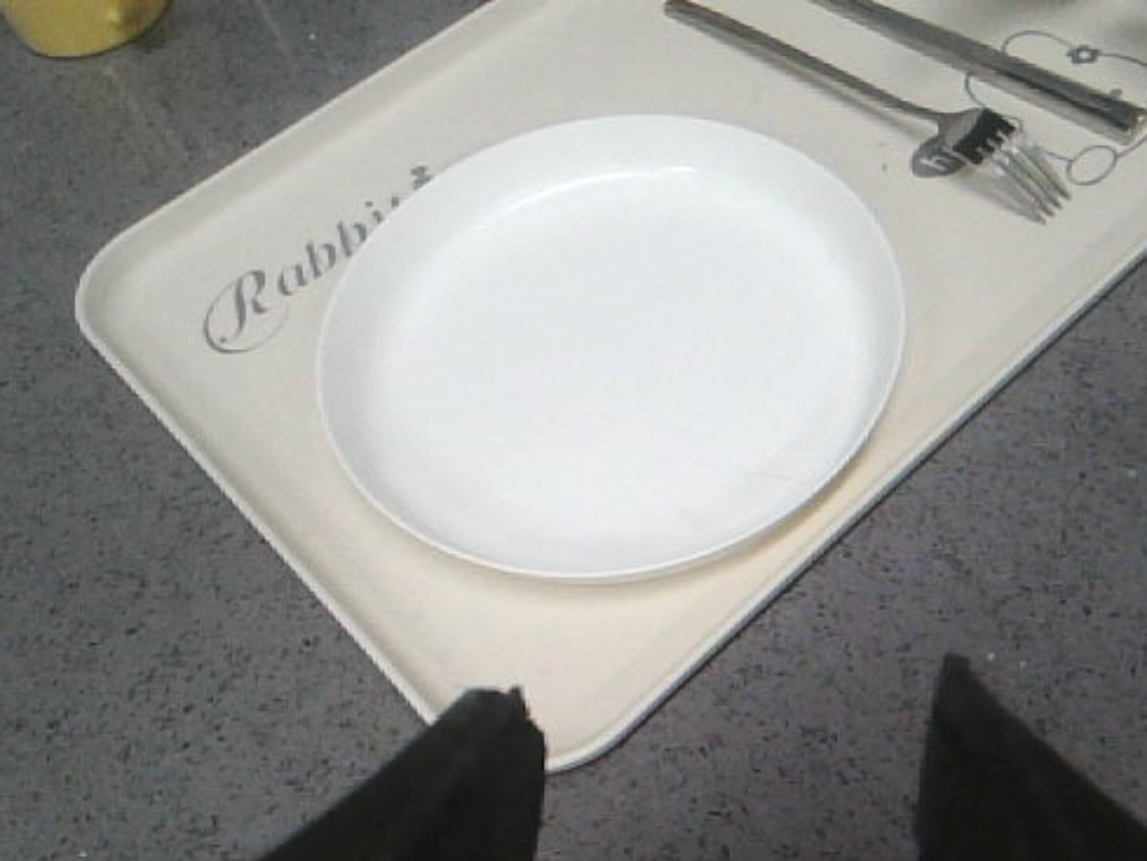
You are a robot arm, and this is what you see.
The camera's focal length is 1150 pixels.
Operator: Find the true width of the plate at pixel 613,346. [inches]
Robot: It's about 7.2 in across.
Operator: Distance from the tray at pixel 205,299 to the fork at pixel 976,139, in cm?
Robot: It's about 27.8 cm.
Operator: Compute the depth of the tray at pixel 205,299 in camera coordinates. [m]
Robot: About 0.407 m.
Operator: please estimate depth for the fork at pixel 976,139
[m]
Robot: 0.411 m from the camera.
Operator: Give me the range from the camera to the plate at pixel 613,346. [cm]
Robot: That's 37.6 cm.
